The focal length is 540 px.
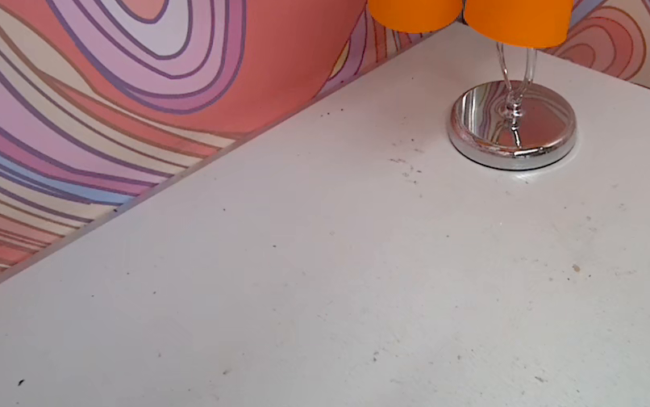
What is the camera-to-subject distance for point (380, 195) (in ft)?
1.801

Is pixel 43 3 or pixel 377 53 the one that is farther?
pixel 377 53

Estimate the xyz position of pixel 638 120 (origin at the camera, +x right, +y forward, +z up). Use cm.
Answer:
(36.4, 56.4, 9.2)

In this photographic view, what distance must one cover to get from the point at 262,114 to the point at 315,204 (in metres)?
0.190

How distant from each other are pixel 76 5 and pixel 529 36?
1.296 ft

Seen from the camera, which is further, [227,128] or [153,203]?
[227,128]

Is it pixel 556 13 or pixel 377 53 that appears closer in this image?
pixel 556 13

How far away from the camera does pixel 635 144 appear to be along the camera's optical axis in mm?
536

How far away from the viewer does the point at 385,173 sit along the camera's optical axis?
573 millimetres

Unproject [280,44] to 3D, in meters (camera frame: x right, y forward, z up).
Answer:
(-0.045, 0.684, 0.176)

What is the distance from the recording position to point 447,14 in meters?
0.461

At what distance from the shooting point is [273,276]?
496 mm

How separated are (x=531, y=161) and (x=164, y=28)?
38.7 cm

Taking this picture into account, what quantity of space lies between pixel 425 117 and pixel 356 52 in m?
0.174

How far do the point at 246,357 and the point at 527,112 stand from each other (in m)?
0.372

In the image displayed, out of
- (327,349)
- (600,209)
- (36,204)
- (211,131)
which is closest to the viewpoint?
(327,349)

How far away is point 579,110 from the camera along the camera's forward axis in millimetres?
596

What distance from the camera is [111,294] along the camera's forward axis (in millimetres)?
518

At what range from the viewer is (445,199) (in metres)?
0.526

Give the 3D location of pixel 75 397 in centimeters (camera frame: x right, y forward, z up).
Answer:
(-16.5, 44.9, -12.8)

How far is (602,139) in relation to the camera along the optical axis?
55.2 cm

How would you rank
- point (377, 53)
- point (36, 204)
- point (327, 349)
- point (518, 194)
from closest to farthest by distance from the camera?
point (327, 349)
point (518, 194)
point (36, 204)
point (377, 53)

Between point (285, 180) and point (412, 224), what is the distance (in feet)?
0.491
